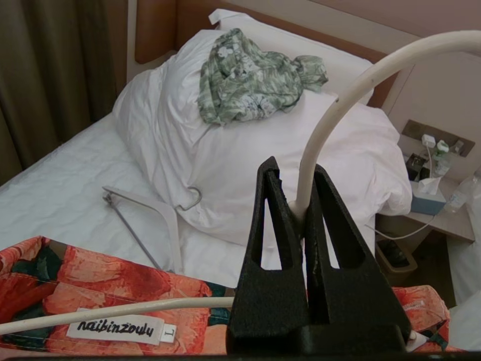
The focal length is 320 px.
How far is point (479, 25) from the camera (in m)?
1.345
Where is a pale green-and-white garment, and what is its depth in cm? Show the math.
Position in the image: (247, 75)
Endpoints: (201, 68), (296, 102)
Size in the image = √((296 - 201)² + (102 - 68)²) = 101 px
True size ≈ 30.6 cm
Depth = focal length · true size / size in the image = 320 · 30.6 / 101 = 97.0 cm
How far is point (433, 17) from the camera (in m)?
1.367
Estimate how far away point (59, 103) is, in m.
1.719
